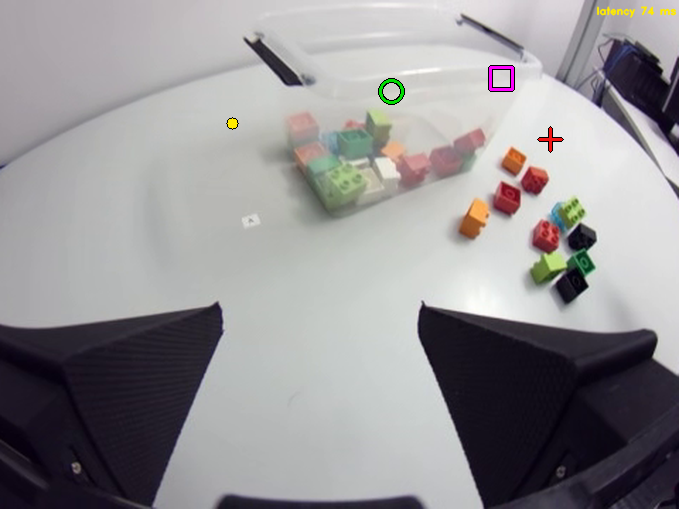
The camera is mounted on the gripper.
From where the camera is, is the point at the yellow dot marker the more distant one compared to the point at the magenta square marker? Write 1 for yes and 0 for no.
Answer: 1
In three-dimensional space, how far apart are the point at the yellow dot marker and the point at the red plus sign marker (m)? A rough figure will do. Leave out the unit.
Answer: 0.57
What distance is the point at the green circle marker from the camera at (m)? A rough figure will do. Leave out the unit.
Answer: 0.20
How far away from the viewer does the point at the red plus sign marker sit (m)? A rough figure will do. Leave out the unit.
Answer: 0.49
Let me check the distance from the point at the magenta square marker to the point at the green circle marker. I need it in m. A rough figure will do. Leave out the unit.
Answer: 0.13
